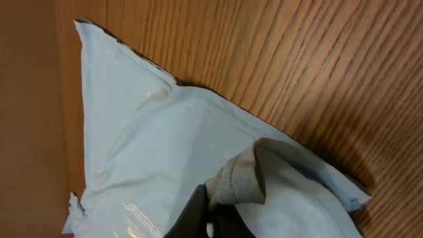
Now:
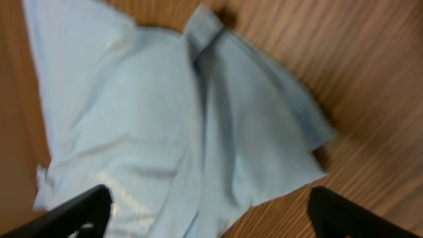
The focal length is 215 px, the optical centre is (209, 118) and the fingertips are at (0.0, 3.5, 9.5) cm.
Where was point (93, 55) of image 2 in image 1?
[134, 102]
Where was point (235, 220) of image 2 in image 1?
out of view
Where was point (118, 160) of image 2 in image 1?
[149, 194]
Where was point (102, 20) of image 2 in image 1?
[145, 75]
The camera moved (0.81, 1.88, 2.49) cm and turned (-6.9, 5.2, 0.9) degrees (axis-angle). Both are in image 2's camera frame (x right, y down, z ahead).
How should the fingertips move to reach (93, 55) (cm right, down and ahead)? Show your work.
Match in image 1: (134, 102)
Lens distortion: small
With the camera's turn undone = (134, 102) rotated by (6.9, -5.2, -0.9) degrees = (109, 76)
Disparity in y = 76 - 55 = 21 px
Pixels from centre = 76 - 118 = -42 px
Depth = (focal length * move down - pixels from centre * move ahead) / disparity = (215 * 1.88 - (-42) * 2.49) / 21 = (404.2 - (-104.58)) / 21 = 508.78 / 21 = 24.2 cm
Right of the camera ≈ -13.2 cm
Down from the camera ≈ -7.2 cm
Offset = (right, down, depth) - fingertips = (-13.2, -7.2, 24.2) - (0.0, 3.5, 9.5) = (-13.2, -10.7, 14.7) cm
If I closed now, would that point be between the fingertips? no
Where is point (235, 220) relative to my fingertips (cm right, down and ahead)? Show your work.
Match in image 1: out of view, so can't triangulate
Depth ≈ 20.1 cm
Right of the camera = (x - centre x) * depth / focal length = (235 - 209) * 20.1 / 215 = 2.4 cm
Down from the camera = (y - centre y) * depth / focal length = (220 - 118) * 20.1 / 215 = 9.5 cm
Offset = (right, down, depth) - fingertips = (2.4, 9.5, 20.1) - (0.0, 3.5, 9.5) = (2.4, 6.0, 10.6) cm
If I closed now, would that point be between the fingertips? no
